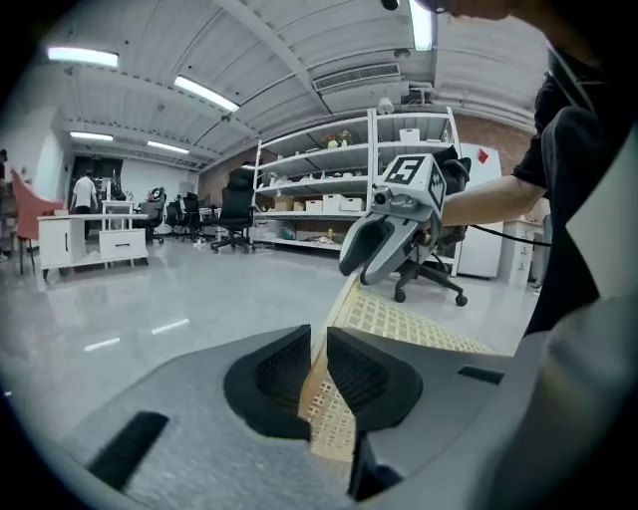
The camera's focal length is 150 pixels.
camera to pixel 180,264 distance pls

108 cm.

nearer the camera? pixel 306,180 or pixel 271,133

Pixel 306,180.

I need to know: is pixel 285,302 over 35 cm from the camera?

Yes.

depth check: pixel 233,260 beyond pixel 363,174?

No.

